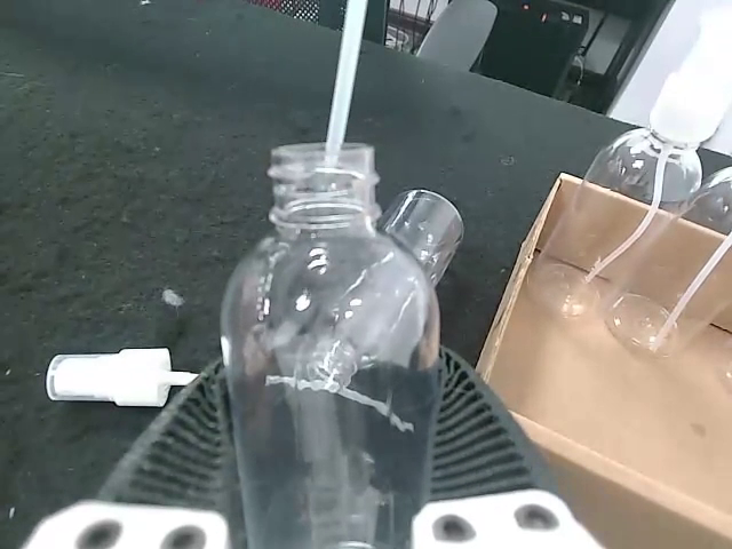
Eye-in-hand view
From the viewpoint of this photo, the spot at (x=426, y=108) is 42.1 centimetres away.
From the viewpoint of this photo, the spot at (x=132, y=64) is 39.3 centimetres away.
From the viewpoint of this photo, the spot at (x=279, y=84) is 40.1 centimetres away.
From the viewpoint of this photo, the spot at (x=490, y=479) is 10.5 centimetres away.
